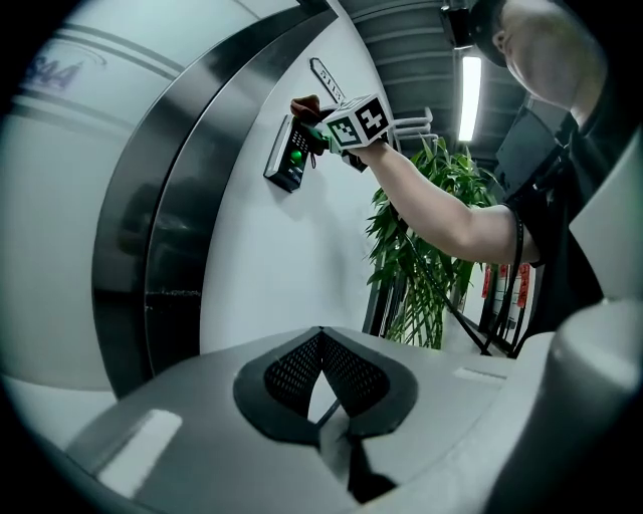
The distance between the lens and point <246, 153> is 0.255 meters.
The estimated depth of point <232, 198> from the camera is 0.250 meters.
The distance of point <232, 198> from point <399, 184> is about 0.310 meters.
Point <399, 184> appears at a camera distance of 0.246 meters.
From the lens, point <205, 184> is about 0.178 meters away.
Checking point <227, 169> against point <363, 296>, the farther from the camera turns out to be point <363, 296>.
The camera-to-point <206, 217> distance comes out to 0.187 meters.
